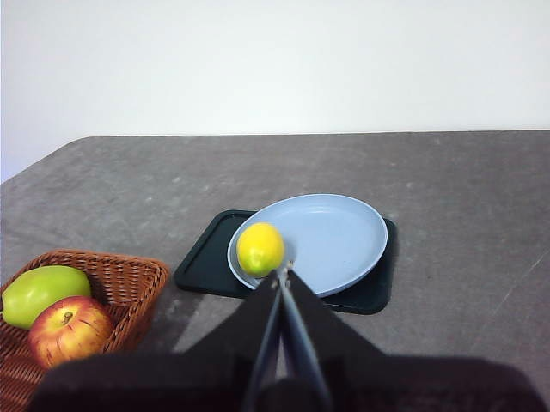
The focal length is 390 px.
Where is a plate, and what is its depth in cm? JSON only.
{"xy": [335, 235], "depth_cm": 50.4}
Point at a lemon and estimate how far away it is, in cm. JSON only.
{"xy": [260, 245], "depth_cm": 44.0}
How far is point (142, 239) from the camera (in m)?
0.58
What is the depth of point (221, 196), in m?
0.65
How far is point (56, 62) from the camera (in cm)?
89.3
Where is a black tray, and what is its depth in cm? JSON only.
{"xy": [203, 272], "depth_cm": 49.4}
